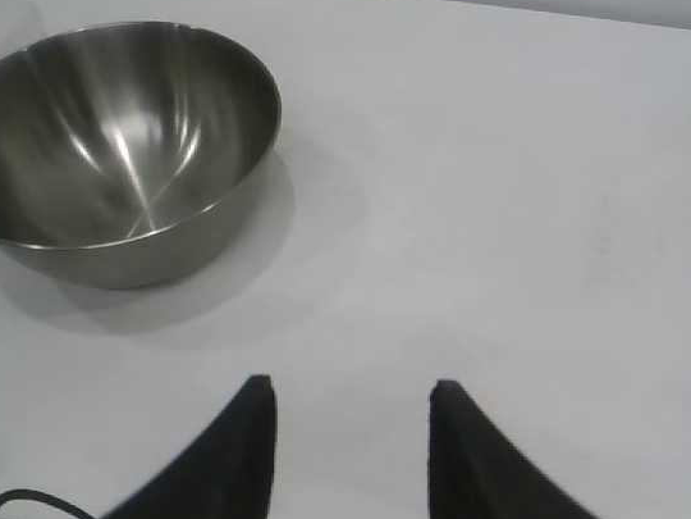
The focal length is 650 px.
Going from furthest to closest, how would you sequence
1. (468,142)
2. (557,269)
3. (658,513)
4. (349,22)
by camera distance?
(349,22)
(468,142)
(557,269)
(658,513)

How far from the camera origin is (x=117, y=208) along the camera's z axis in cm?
45.9

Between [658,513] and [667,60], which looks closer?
[658,513]

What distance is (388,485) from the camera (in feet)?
1.078

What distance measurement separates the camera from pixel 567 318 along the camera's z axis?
0.391 metres

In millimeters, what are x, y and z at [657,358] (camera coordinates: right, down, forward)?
(177, 56, 373)

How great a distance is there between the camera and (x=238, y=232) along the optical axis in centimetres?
43.8

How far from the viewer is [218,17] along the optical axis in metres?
0.625

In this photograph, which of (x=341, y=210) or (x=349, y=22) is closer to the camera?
(x=341, y=210)

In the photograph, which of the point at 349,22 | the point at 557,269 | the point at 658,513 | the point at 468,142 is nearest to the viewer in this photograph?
the point at 658,513

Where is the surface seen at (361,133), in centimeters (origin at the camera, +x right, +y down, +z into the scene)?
(1.2, -9.7, 50.8)

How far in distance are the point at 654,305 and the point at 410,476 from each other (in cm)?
18.6

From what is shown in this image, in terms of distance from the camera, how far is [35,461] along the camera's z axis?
0.341 meters

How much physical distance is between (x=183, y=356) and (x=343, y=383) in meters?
0.094

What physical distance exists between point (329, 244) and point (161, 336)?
120mm

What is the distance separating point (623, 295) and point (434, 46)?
0.295m

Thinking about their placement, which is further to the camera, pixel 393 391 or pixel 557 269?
pixel 557 269

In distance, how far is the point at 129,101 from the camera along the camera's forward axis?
49.1cm

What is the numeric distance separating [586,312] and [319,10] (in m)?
0.396

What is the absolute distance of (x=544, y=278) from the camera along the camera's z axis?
412mm

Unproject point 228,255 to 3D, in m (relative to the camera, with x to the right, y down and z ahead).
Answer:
(-0.076, -0.003, 0.429)

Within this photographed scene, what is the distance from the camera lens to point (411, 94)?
1.772 feet

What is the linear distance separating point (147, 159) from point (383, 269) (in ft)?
0.650
